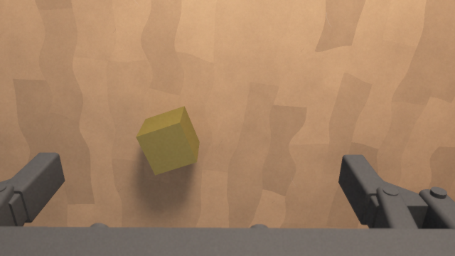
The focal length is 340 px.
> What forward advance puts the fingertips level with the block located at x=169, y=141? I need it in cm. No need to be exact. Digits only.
19
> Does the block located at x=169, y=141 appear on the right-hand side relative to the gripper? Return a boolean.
false
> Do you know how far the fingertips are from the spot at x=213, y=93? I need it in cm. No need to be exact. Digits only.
24
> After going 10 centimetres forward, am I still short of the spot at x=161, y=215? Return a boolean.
true
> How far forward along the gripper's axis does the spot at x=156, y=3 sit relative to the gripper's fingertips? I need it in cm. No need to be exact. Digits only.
23
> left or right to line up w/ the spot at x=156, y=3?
left
